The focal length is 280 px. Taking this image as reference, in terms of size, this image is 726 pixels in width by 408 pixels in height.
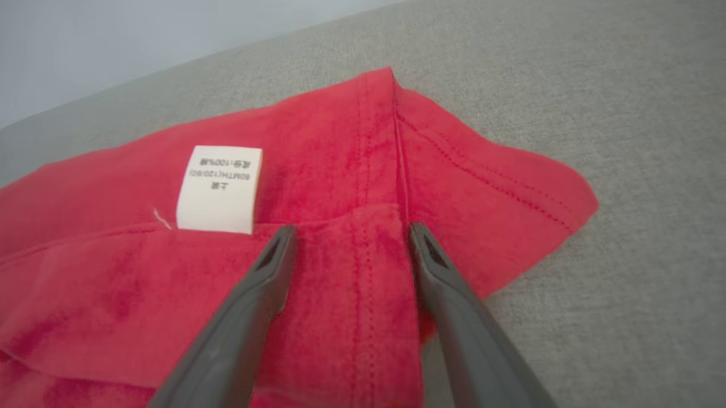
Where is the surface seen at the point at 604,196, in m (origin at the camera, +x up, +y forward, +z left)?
(0.004, 0.108, -0.097)

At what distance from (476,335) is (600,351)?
0.053 meters

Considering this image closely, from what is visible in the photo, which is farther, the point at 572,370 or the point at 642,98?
the point at 642,98

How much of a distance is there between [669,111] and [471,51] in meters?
0.107

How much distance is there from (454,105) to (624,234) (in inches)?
3.71

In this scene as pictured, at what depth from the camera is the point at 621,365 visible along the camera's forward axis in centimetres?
8.1

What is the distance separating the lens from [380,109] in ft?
0.475

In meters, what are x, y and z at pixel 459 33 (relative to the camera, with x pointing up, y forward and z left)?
(0.118, 0.187, -0.067)

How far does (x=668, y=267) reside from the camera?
9.3 cm

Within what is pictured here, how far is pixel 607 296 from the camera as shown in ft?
0.296

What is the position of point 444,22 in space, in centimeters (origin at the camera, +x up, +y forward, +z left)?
(13.4, 20.0, -6.1)

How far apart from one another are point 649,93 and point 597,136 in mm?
51

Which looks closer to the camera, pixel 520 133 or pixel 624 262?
pixel 624 262

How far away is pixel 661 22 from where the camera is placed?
17.4cm

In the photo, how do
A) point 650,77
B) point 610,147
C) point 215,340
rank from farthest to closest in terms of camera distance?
point 650,77 → point 610,147 → point 215,340

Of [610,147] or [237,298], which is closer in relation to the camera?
[237,298]

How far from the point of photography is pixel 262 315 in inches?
2.94

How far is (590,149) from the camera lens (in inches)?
4.70

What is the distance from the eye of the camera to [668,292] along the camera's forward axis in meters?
0.089

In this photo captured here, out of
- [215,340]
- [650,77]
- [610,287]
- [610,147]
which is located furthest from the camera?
[650,77]

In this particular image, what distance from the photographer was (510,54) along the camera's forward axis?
164 mm

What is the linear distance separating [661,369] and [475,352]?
0.071 meters

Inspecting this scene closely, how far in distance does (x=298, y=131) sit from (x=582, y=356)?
0.150 meters
